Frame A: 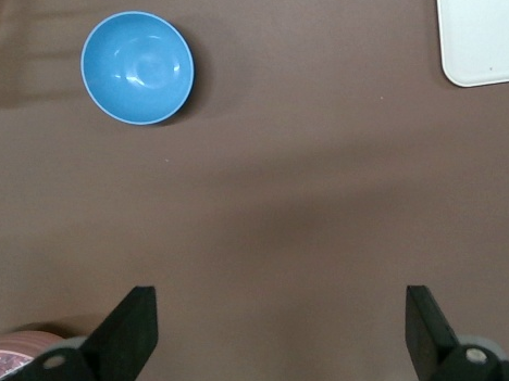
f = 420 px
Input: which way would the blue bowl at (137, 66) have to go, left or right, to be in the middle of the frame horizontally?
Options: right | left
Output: right
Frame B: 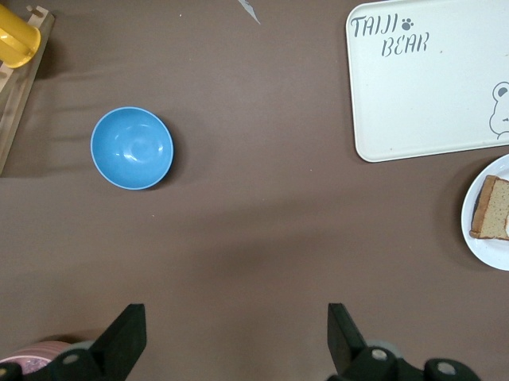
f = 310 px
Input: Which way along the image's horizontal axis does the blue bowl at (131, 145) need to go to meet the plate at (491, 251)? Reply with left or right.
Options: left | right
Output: right
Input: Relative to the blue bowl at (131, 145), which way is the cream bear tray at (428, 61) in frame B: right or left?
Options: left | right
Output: right
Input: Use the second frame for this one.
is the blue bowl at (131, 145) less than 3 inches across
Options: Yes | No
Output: No
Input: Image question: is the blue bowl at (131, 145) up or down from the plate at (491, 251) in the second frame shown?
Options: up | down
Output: up
